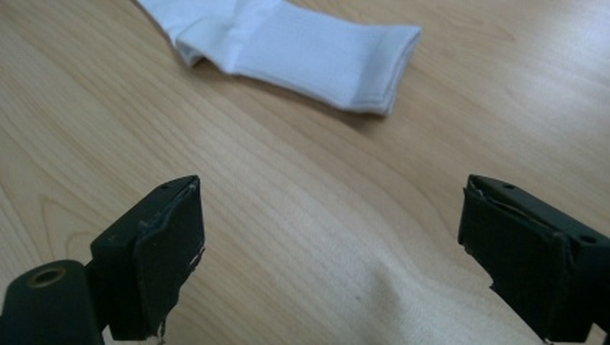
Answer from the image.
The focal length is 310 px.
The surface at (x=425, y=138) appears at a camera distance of 18 centimetres.
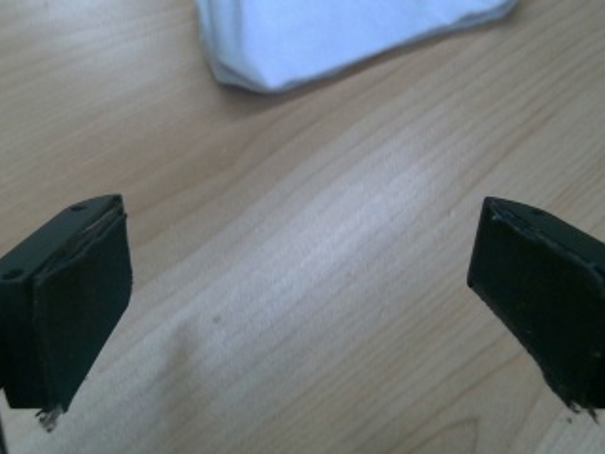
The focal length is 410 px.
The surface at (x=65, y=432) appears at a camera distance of 12 centimetres.
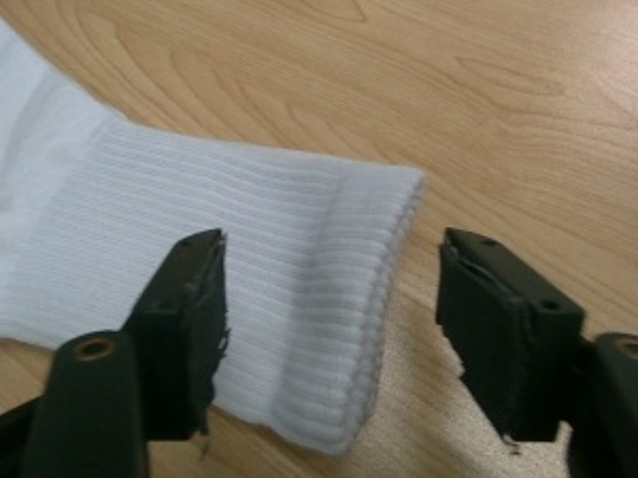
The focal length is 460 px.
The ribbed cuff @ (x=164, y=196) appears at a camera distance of 13 centimetres.
